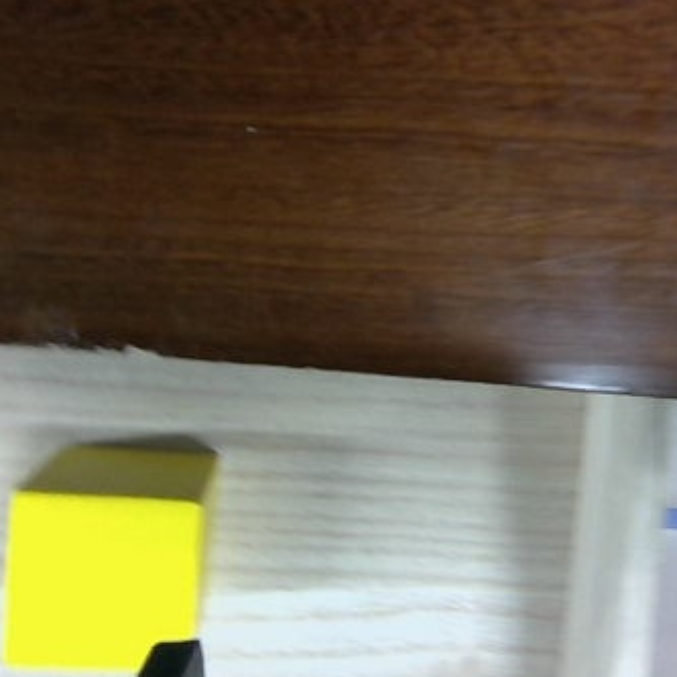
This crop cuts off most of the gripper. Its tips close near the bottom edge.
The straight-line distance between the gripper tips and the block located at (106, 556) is 14 centimeters.
